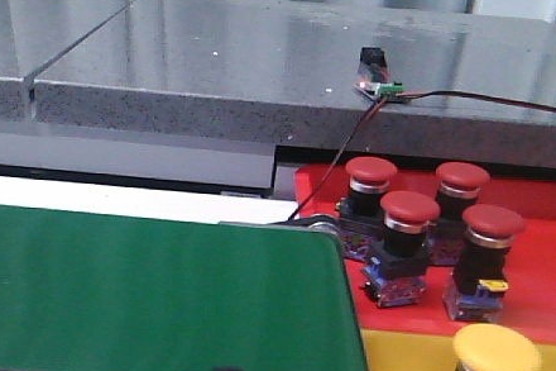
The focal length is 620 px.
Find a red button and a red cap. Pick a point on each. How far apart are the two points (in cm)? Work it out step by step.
Red button: at (492, 220), depth: about 39.5 cm
Red cap: at (370, 170), depth: about 45.7 cm
Difference across the image: about 7.2 cm
Depth difference = 45.7 - 39.5 = 6.2 cm
Total distance = sqrt(difference across the image^2 + depth difference^2) = sqrt(7.2^2 + 6.2^2) = 9.5 cm
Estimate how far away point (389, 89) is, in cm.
54.5
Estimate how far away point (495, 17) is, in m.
1.004
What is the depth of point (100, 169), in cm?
60.1
